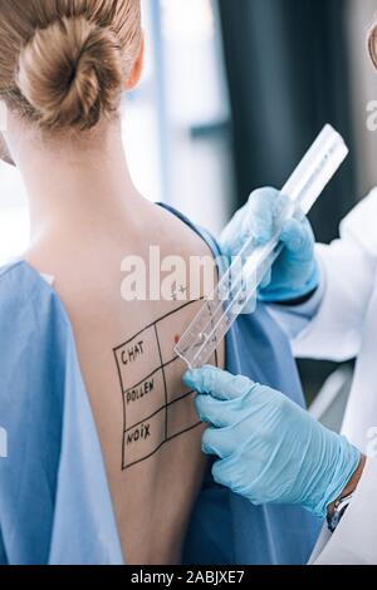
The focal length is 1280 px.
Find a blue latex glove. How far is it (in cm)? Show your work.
Position in the image: (269, 443)
Edges: (184, 379), (339, 495)
Apparent size = √((339 - 184)² + (495 - 379)²) = 194 px
True size ≈ 17.5 cm
Distance = focal length · true size / apparent size = 1280 · 17.5 / 194 = 115.5 cm
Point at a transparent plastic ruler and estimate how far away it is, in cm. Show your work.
Position in the image: (260, 256)
Edges: (185, 362), (338, 133)
Apparent size = √((338 - 185)² + (362 - 133)²) = 275 px
True size ≈ 26.3 cm
Distance = focal length · true size / apparent size = 1280 · 26.3 / 275 = 122.4 cm
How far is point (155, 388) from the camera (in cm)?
113.4
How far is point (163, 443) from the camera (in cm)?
115.7
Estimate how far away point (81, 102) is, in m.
1.044
